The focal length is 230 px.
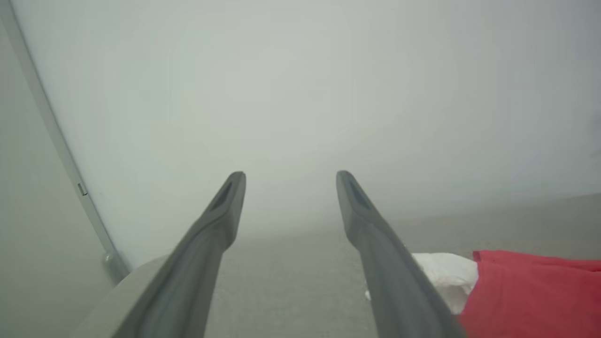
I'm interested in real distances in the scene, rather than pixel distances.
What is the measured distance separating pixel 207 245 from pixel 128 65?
63.0 centimetres

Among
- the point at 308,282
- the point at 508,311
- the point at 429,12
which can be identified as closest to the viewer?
the point at 508,311

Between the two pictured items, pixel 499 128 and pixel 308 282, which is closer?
pixel 308 282

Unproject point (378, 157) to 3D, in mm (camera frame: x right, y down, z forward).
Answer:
(200, -11, 575)

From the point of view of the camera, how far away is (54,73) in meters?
0.52

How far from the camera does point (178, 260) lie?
6.2cm

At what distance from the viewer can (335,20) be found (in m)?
0.49

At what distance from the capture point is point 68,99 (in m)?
0.54

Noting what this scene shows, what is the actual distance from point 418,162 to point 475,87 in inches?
8.52

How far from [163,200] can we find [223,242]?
0.66 meters

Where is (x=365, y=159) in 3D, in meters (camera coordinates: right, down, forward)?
(0.168, -0.006, 0.577)

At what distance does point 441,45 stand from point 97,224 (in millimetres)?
1013

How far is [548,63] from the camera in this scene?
1.652ft

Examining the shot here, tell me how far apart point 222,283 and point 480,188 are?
0.66 meters

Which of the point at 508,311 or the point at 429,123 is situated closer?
the point at 508,311

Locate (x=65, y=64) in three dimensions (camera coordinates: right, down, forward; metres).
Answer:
(-0.552, -0.232, 0.512)

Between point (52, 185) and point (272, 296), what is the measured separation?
0.62 meters

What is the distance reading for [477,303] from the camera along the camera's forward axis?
0.681 ft

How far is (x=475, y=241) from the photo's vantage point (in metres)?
0.34

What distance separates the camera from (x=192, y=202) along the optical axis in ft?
2.06

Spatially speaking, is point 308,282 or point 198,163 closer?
point 308,282

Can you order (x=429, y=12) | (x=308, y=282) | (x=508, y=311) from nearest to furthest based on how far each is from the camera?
(x=508, y=311)
(x=308, y=282)
(x=429, y=12)

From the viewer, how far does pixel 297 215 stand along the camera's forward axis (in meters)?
0.63
